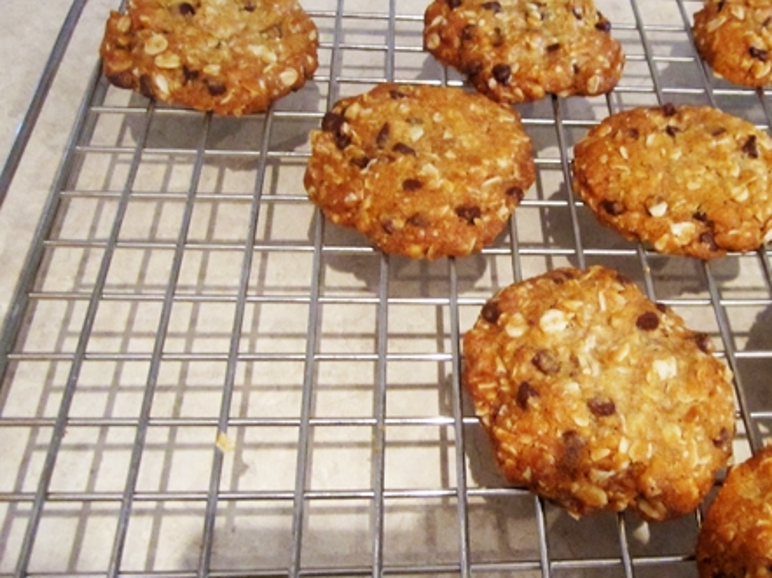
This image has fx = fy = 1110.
**Question:** Which of the cookie at column 599, row 393 and point column 771, row 165 is at the greater distance from the camera?
[A] the cookie at column 599, row 393
[B] point column 771, row 165
**Answer:** [B]

**Question:** How far away does point column 430, row 245 sit from the point where this was shot?
[A] 18.8 cm
[B] 31.2 cm
[C] 51.7 cm
[D] 85.7 cm
**Answer:** [B]

**Question:** Need depth of point column 348, row 374 from the camera.
[A] 32.7 cm
[B] 313.8 cm
[C] 69.5 cm
[D] 147.7 cm
**Answer:** [A]

**Question:** Say the depth of point column 198, row 463.
[A] 30.4 cm
[B] 21.1 cm
[C] 43.6 cm
**Answer:** [A]

**Question:** How far off is point column 198, row 463 from the cookie at column 599, row 393?
[A] 24.3 cm
[B] 5.3 cm
[C] 11.3 cm
[D] 2.4 cm
**Answer:** [C]

